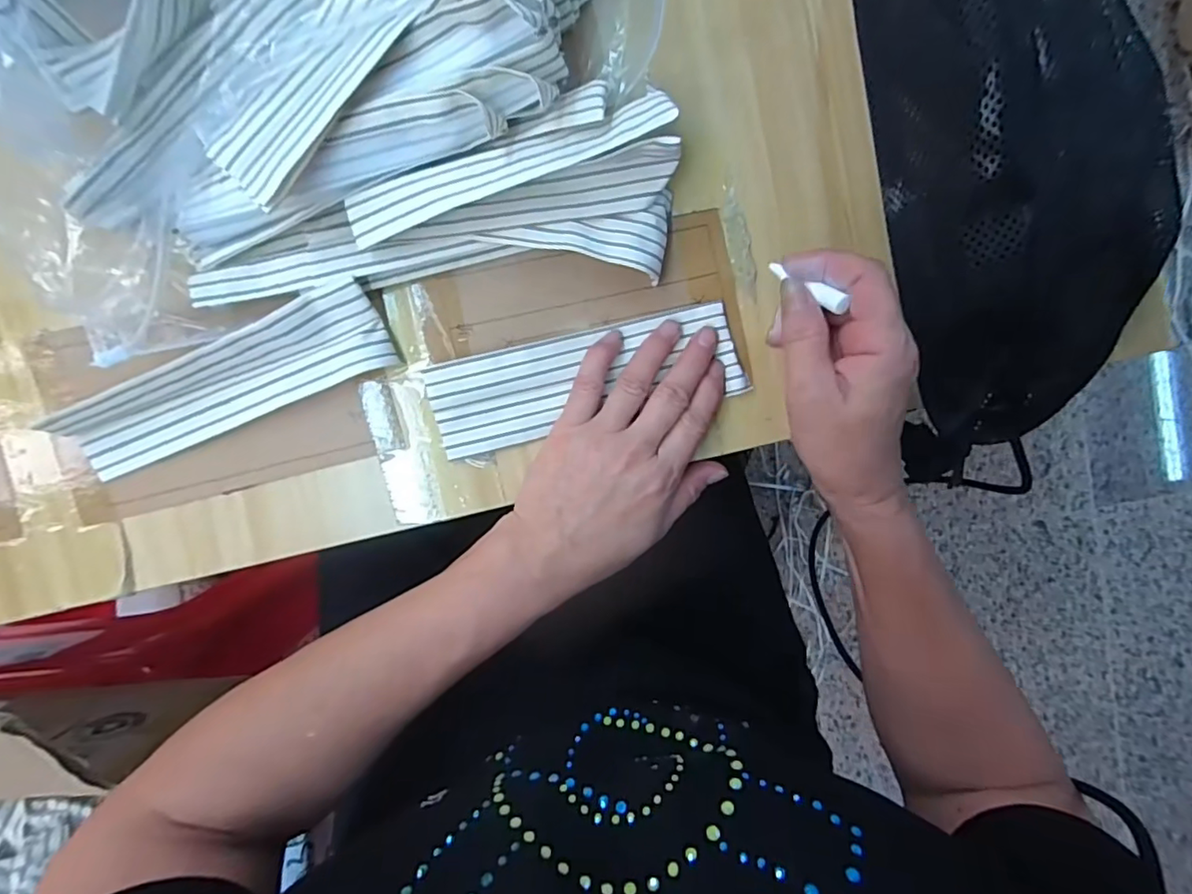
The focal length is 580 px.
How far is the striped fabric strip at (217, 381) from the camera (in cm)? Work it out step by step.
Edges: (72, 443), (381, 316)
Real span ~ 17.5 cm
Span in the image = sqrt((381 - 72)**2 + (443 - 316)**2) = 334 px
Distance = focal length * real span / span in the image = 580 * 17.5 / 334 = 30.4 cm
